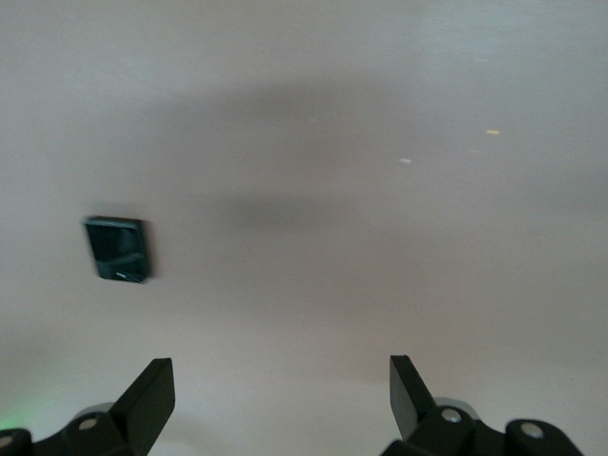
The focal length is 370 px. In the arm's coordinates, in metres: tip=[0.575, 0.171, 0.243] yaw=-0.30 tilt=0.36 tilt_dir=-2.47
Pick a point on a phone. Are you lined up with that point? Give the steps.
Phone: at (118, 250)
Going straight down, the gripper lands at: (341, 194)
Gap right in the image ≈ -0.272 m
Gap up in the image ≈ -0.082 m
Image right, in the arm's axes = (cos(yaw), sin(yaw)) = (cos(-0.30), sin(-0.30)) = (0.955, -0.296)
Image up, in the arm's axes = (-sin(yaw), cos(yaw)) = (0.296, 0.955)
Move = gap right × image right + gap up × image up = -0.272 × (0.955, -0.296) + (-0.082) × (0.296, 0.955) = (-0.284, 0.002) m
Goal = tip + move = (0.575, 0.171) + (-0.284, 0.002) = (0.291, 0.173) m
Length of the move = √((-0.284)² + 0.002²) = 0.284 m
Lined up (within 0.02 m)? 0.284 ≥ 0.02, so no
